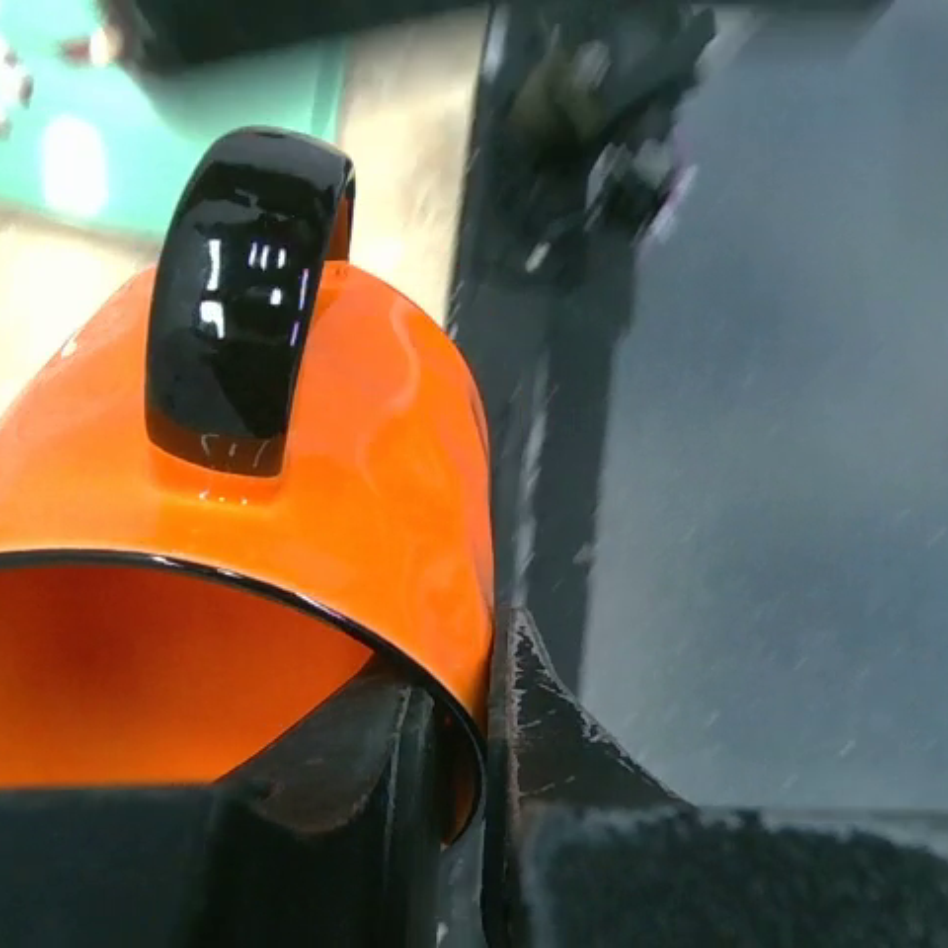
Query: At a 1.3 inches opening, is the black handle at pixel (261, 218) too wide for the gripper fingers?
A: Yes B: No
Result: B
Query: With respect to the black handle at pixel (261, 218), what is the relative position of the orange mug at pixel (204, 534) along the camera's left/right, up/down and forward/back axes?
A: left: 0.3 inches / up: 1.4 inches / forward: 0.1 inches B: left: 0.3 inches / down: 1.4 inches / forward: 0.1 inches
Result: B
